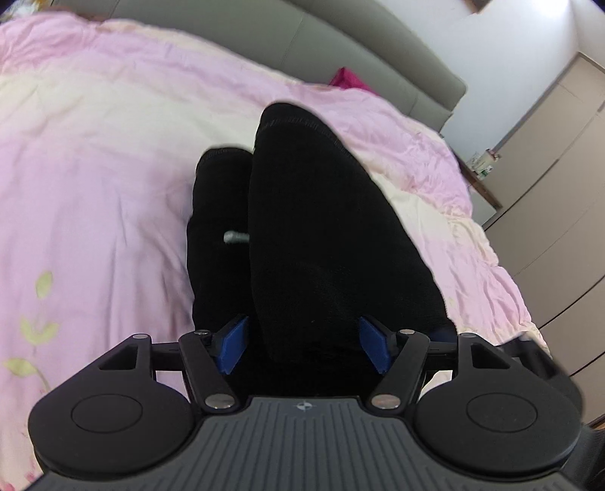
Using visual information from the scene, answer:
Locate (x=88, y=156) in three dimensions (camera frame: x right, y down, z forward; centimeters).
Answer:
(-22.3, -9.8, 21.4)

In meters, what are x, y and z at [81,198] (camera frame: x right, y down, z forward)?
(-0.199, -0.047, 0.189)

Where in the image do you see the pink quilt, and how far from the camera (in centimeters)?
[114, 159], 23.5 centimeters

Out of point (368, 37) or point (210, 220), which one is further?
point (368, 37)

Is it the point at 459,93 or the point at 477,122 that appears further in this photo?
the point at 477,122

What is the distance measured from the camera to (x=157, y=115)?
0.311 meters

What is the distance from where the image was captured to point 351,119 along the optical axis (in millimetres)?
631

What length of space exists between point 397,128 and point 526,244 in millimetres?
1406

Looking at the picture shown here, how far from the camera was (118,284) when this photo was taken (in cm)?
17.7

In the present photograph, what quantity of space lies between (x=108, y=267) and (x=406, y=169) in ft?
2.381

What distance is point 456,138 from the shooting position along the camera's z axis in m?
1.490

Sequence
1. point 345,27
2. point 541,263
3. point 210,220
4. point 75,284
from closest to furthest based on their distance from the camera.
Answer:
1. point 75,284
2. point 210,220
3. point 345,27
4. point 541,263

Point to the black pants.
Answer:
(321,234)

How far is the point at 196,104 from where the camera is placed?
0.381m

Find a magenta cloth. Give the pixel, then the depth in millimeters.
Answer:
(346, 77), 863 millimeters

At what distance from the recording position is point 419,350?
0.083m

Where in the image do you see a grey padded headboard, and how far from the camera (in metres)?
(340, 49), 0.848 metres

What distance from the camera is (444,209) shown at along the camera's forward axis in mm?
822

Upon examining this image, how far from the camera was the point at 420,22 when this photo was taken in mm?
909

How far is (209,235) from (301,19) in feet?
3.135

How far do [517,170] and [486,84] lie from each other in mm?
683
